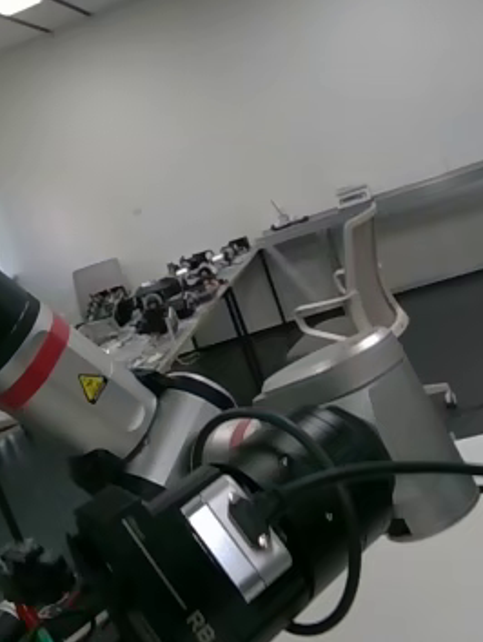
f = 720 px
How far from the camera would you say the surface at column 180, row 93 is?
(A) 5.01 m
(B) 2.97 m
(A)
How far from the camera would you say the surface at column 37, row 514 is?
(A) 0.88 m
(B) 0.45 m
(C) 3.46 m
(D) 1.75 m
(C)
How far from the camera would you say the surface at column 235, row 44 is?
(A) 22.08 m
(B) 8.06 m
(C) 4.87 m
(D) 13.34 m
(C)
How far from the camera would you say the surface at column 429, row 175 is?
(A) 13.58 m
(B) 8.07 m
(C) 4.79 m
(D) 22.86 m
(C)
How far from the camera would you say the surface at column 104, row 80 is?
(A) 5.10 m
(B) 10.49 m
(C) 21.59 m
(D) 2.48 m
(A)
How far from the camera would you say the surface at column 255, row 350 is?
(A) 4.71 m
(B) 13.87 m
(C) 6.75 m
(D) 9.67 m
(A)
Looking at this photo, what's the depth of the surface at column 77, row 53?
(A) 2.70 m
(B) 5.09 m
(B)
